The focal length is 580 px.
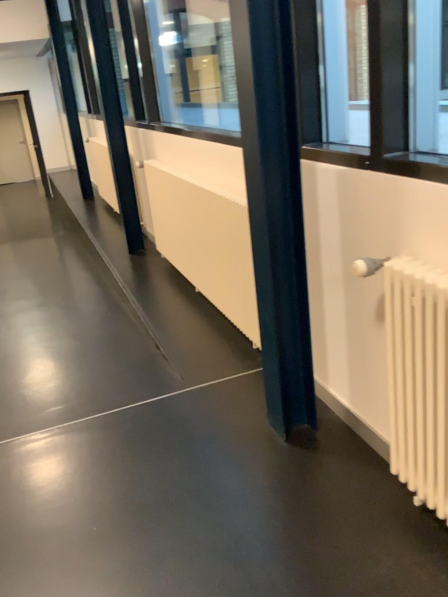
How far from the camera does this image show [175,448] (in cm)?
240

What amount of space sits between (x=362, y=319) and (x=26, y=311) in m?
3.08

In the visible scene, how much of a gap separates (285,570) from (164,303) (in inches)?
95.8

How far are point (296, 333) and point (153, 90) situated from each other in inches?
125

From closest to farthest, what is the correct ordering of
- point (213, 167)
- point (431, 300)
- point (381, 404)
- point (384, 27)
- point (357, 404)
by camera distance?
point (431, 300)
point (384, 27)
point (381, 404)
point (357, 404)
point (213, 167)

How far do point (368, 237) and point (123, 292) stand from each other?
2793 millimetres

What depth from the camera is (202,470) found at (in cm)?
224

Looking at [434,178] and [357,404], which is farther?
[357,404]

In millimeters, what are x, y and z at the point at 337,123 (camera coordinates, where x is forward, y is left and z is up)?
(2240, -441, 676)

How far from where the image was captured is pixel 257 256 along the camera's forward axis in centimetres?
214

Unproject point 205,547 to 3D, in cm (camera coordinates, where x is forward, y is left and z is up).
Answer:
(188, 6, -79)

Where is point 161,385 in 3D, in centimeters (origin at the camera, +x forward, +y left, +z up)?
(294, 31, -44)

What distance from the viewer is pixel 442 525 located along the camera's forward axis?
1834mm

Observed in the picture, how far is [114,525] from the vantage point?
201 centimetres

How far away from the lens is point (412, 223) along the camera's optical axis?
5.65 ft

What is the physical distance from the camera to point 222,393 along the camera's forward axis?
2.78 m

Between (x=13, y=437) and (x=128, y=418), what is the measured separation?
0.52 m

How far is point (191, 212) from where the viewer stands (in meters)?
3.59

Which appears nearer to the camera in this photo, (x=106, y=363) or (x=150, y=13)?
(x=106, y=363)

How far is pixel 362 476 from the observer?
83.1 inches

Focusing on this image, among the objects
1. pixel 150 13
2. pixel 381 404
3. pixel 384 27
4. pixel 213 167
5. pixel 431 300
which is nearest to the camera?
pixel 431 300

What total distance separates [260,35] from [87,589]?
183 centimetres
